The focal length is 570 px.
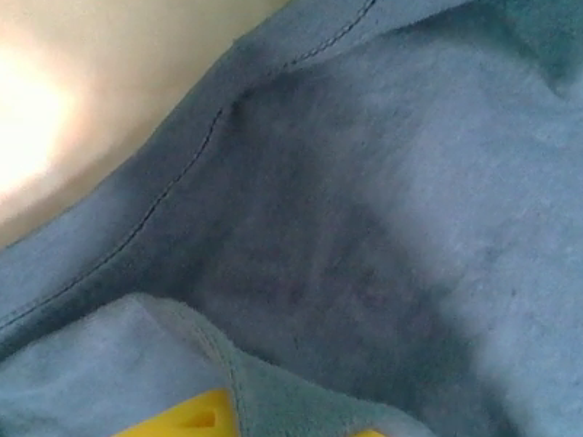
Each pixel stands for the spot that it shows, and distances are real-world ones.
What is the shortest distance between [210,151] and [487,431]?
0.143 meters

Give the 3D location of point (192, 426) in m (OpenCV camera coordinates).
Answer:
(-0.014, 0.029, 0.079)

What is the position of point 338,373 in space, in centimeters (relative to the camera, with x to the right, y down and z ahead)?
(1.4, 4.7, 17.6)

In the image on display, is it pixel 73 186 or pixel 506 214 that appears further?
pixel 506 214

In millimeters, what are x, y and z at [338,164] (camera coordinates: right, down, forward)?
(12, -15, 157)

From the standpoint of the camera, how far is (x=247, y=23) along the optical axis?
5.52 inches

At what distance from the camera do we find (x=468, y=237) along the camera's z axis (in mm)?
179

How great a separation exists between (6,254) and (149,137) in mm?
45

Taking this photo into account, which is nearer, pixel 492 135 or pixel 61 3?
pixel 61 3

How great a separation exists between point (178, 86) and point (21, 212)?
0.050 meters

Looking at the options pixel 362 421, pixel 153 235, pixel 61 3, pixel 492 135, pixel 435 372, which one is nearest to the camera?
pixel 362 421

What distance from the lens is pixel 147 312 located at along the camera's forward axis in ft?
0.457

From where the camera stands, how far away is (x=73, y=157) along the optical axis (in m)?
0.136

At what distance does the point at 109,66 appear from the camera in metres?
0.133

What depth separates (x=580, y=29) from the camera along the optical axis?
6.00 inches

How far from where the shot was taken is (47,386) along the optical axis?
0.466ft

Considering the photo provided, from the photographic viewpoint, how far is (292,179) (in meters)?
0.156

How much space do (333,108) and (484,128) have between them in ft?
0.154

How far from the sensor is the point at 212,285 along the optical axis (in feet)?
0.519

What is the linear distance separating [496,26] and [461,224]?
57 millimetres

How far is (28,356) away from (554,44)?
0.158 metres

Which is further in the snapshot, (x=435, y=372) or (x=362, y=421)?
(x=435, y=372)

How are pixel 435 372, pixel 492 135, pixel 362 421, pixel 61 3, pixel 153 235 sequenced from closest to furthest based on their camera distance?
1. pixel 362 421
2. pixel 61 3
3. pixel 153 235
4. pixel 492 135
5. pixel 435 372
